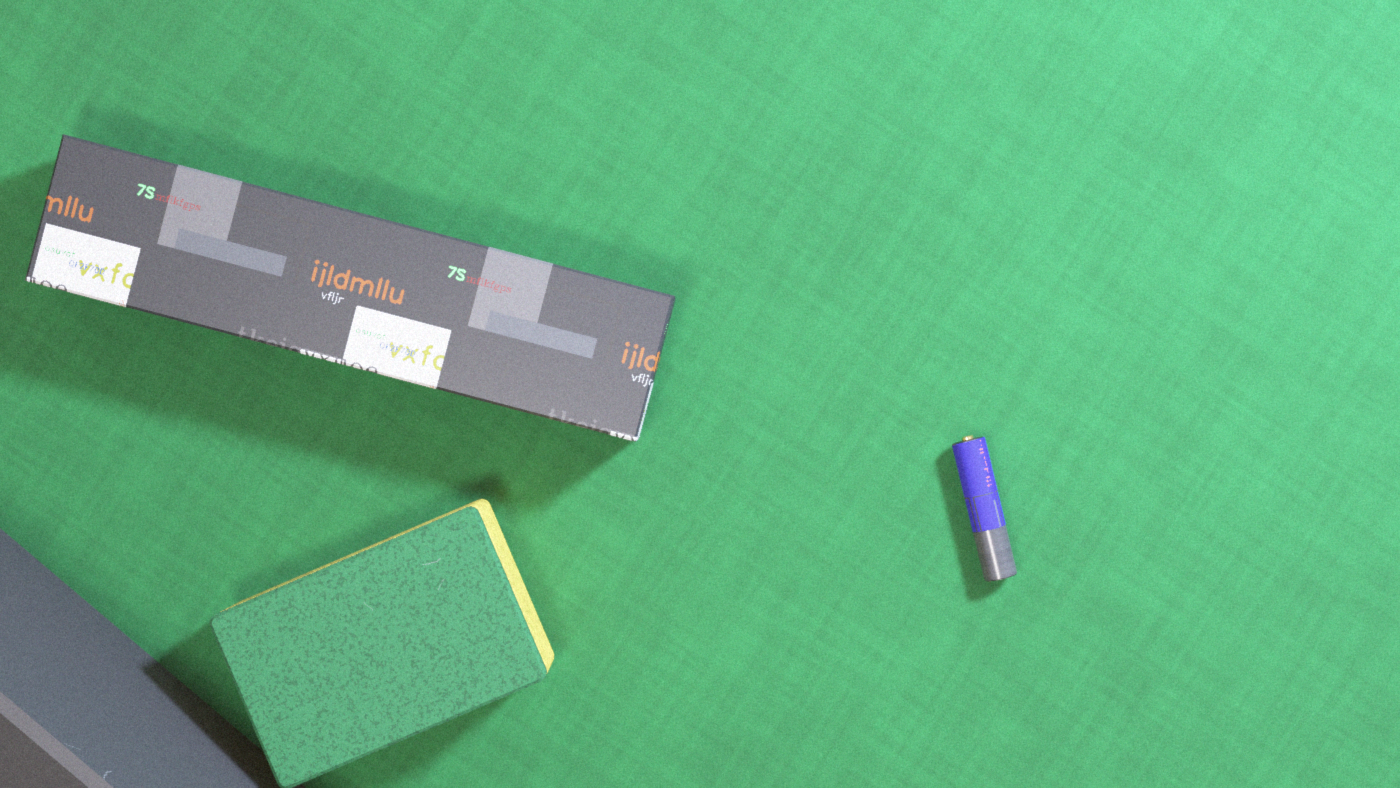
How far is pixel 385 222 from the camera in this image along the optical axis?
2.103ft

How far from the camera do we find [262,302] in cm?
64.1

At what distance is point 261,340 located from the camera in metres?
0.64

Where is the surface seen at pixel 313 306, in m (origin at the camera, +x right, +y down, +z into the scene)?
(-0.115, -0.026, 0.641)

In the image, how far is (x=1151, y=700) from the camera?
67.8 cm

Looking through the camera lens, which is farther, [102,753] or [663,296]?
[663,296]

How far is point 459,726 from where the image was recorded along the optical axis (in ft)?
2.22

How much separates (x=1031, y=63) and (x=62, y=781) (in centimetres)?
37.7

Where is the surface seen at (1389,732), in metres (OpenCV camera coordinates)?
(0.217, 0.106, 0.678)

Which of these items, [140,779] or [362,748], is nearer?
[140,779]

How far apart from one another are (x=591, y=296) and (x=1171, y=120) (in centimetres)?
19.1

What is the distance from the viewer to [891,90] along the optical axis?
675 mm

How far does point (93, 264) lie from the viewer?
0.64 m

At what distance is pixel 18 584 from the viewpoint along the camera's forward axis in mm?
642

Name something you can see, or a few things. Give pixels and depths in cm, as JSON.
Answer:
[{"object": "sponge", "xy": [383, 644], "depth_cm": 63.8}, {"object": "box", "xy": [350, 288], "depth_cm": 64.1}]

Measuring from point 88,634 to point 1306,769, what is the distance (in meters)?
0.38

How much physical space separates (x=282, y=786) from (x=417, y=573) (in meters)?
0.07
